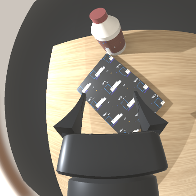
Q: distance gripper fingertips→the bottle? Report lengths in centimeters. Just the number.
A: 11.2
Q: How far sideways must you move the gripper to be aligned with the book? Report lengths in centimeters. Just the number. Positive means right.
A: +2.0
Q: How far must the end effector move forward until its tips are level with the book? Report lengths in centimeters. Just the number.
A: 6.3
